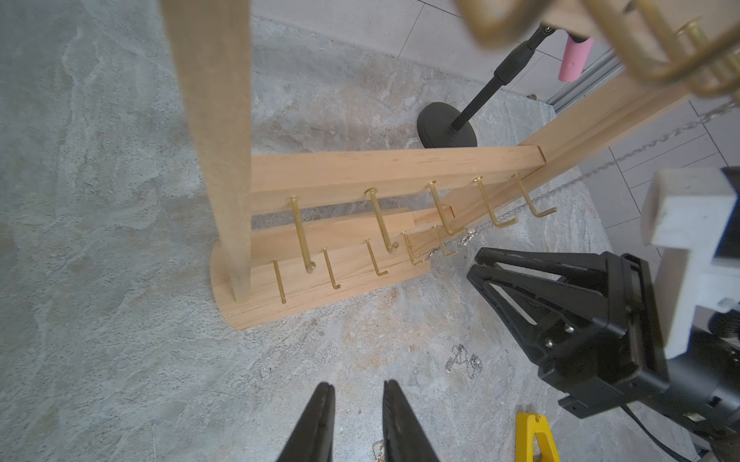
<question>If the pink microphone at (576, 55) were put where the gold hook at (479, 180) is and the gold hook at (479, 180) where the pink microphone at (576, 55) is, would the gold hook at (479, 180) be moving away from the camera?</question>
<answer>yes</answer>
<question>Which of the pink microphone at (576, 55) or the gold hook at (479, 180) survives longer if the picture is cropped upward from its bottom?</question>
<answer>the pink microphone</answer>
<question>Suppose a cable pulls the gold hook at (479, 180) and the pink microphone at (576, 55) toward the lens at the same speed. Does the pink microphone at (576, 55) arrive first?</question>
<answer>no</answer>
